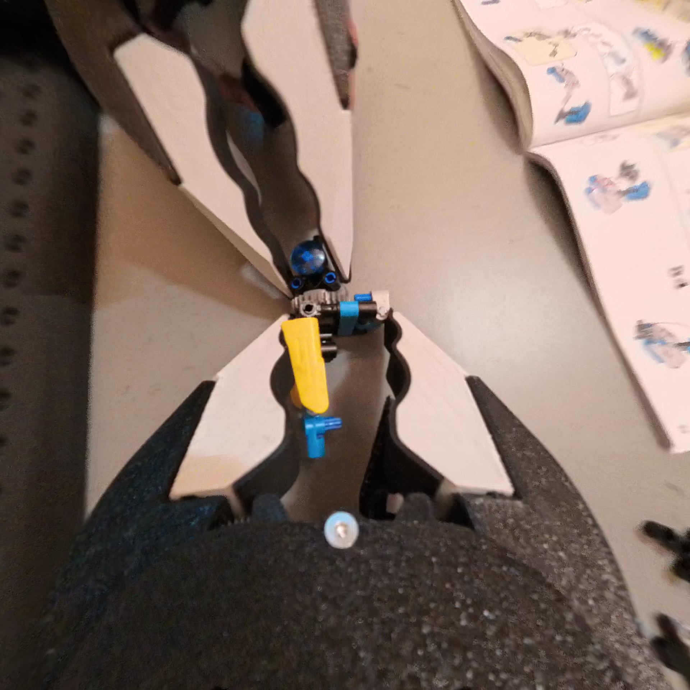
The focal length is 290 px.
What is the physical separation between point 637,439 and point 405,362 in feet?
0.45

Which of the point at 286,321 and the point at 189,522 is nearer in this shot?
the point at 189,522

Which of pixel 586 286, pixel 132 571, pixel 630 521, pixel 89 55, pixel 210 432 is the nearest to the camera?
pixel 132 571

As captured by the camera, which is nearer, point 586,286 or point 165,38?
point 165,38

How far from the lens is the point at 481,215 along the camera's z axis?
0.17 metres

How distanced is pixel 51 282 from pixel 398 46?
271 millimetres

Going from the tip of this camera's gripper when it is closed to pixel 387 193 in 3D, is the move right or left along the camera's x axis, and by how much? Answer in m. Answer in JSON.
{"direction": "right", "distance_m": 0.027}

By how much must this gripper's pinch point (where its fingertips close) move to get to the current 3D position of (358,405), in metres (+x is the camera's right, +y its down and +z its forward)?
(0.008, 0.047, 0.001)

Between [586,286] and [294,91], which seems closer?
[294,91]

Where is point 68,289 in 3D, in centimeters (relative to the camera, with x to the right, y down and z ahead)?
(-15.4, -3.1, 16.1)

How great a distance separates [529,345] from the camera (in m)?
0.16

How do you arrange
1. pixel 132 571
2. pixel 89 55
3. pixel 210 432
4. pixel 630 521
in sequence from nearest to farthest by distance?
pixel 132 571 → pixel 210 432 → pixel 89 55 → pixel 630 521

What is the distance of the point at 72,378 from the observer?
0.504 ft

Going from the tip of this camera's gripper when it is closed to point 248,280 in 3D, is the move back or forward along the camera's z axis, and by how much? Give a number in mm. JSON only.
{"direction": "forward", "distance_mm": 19}

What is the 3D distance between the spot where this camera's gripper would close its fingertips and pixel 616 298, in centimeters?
14.8

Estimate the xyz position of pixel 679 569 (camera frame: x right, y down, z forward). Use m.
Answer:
(0.146, 0.098, 0.126)

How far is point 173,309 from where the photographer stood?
16.9 centimetres

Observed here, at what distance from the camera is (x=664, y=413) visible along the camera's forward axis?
0.466ft

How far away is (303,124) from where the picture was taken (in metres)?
0.11

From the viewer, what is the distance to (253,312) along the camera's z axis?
0.547 feet

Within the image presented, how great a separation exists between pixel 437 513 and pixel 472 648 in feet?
0.09

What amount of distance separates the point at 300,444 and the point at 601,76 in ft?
0.89

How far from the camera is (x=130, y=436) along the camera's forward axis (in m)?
0.15

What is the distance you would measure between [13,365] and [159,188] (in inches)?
5.03

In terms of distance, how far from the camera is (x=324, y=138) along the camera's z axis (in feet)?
0.35

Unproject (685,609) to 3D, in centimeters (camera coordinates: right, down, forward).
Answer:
(14.8, 11.5, 12.6)

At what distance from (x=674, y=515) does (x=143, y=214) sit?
327 millimetres
